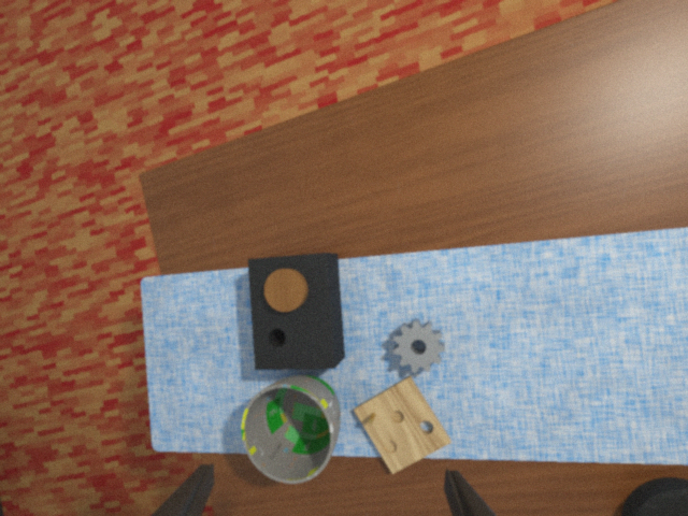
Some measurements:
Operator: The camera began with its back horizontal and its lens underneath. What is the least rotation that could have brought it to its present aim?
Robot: 13 degrees
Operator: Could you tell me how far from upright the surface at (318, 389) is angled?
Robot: 6 degrees
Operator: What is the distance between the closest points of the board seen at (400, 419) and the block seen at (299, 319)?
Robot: 50 mm
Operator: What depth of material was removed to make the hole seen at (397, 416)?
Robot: 6 mm
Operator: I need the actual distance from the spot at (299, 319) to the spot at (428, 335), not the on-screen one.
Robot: 128 mm
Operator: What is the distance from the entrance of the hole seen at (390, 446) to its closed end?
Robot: 4 mm
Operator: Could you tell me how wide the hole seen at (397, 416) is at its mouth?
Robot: 13 mm
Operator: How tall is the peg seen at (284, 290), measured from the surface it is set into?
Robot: 10 mm
